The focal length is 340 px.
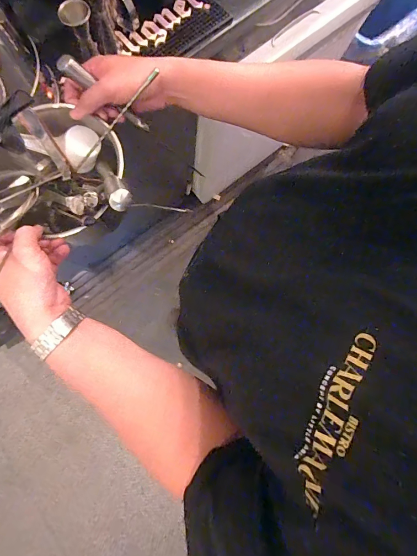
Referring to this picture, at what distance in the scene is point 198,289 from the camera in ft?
1.604

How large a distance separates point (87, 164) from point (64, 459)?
4.297ft

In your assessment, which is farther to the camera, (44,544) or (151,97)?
(44,544)

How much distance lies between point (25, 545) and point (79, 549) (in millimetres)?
204

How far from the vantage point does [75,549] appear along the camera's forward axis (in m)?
1.360

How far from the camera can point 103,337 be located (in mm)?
359

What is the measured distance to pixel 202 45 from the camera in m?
0.535

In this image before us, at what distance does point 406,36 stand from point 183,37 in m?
0.809

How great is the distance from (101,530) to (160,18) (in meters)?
1.594

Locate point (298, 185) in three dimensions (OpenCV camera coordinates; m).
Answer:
(0.115, -0.133, 0.445)

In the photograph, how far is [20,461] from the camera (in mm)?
1362

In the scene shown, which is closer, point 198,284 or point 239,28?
point 198,284

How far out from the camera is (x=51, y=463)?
136.7cm

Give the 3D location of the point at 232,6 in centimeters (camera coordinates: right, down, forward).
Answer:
(4.3, -50.5, 53.8)

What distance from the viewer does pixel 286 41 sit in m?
0.653

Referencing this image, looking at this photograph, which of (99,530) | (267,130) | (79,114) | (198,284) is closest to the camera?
(79,114)

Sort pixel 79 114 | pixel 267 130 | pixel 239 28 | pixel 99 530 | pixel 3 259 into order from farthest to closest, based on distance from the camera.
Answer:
pixel 99 530 → pixel 239 28 → pixel 267 130 → pixel 79 114 → pixel 3 259

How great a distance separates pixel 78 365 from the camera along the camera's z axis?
33.3 centimetres

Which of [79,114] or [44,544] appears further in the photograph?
[44,544]

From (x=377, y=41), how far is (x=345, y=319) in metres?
0.879

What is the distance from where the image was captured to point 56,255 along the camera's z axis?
0.393 meters

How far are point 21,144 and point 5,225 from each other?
11.5 cm

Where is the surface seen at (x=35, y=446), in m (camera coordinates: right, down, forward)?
(-0.675, 0.599, 1.365)
